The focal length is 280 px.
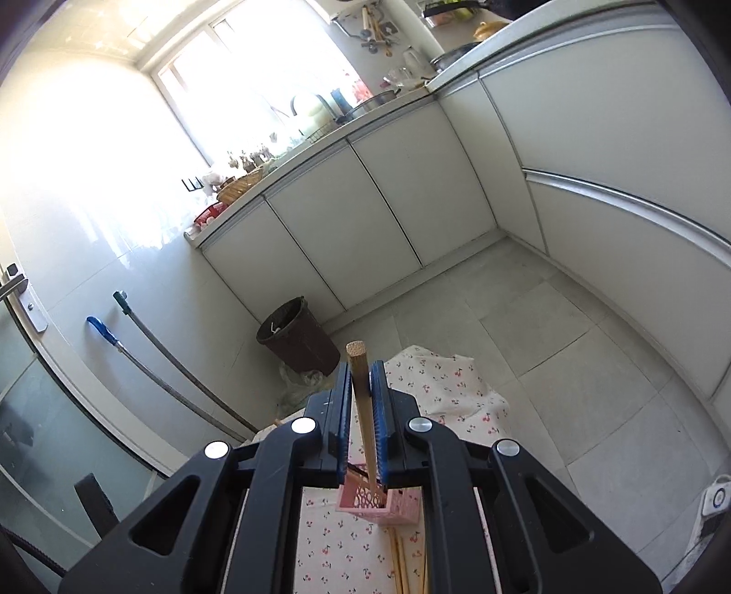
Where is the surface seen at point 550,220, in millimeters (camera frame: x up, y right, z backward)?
(245, 570, -682)

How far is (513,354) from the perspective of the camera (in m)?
0.734

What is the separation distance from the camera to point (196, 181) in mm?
1306

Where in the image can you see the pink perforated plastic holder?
(379, 505)

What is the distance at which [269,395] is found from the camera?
3.627ft

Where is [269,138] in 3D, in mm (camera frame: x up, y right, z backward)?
(979, -542, -1417)

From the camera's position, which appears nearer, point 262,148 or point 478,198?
point 478,198

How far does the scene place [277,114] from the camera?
4.540ft

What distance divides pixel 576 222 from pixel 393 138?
73.1 cm

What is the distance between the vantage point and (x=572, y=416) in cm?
48.2

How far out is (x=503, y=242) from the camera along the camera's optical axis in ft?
3.894

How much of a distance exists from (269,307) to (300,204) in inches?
20.00

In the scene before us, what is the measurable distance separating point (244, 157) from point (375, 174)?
3.071 feet

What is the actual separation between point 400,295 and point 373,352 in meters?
0.330

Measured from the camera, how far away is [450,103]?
31.57 inches

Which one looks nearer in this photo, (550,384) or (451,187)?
(550,384)

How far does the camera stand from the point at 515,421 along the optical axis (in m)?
0.576
